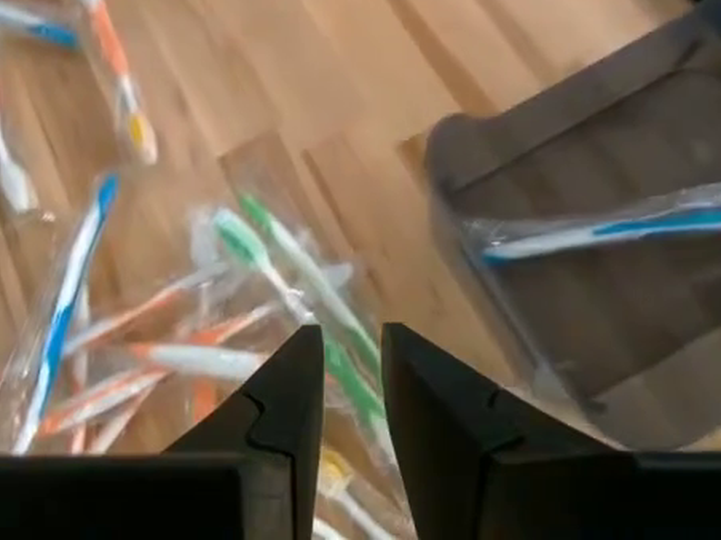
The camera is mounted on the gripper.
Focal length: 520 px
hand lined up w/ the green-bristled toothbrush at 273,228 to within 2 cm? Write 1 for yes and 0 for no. 0
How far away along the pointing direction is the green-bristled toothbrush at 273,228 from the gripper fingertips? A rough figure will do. 15 cm forward.
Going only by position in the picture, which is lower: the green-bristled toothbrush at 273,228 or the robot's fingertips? The robot's fingertips.
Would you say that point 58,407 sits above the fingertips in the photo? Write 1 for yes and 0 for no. 0.
